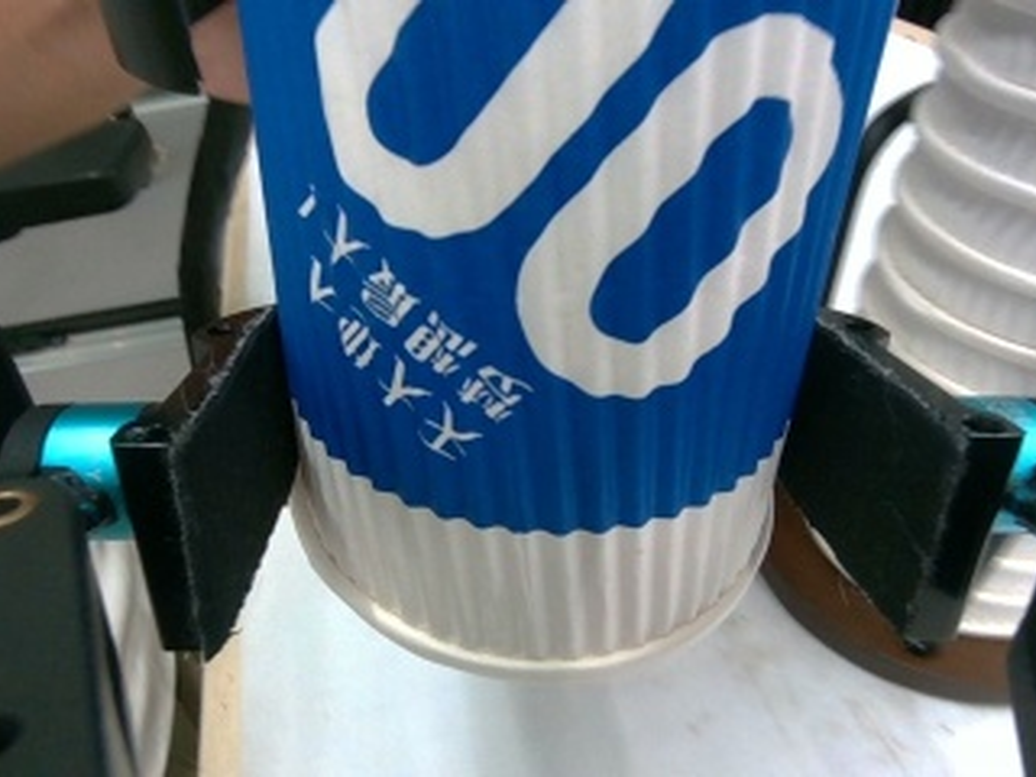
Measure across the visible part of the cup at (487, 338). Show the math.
Real span ≈ 6.3 cm
Edge pixels: (286, 338), (807, 338)
Span in pixels = 807 - 286 = 521 px
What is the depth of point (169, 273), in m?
1.625
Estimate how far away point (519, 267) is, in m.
0.070
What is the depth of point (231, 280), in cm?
38.4
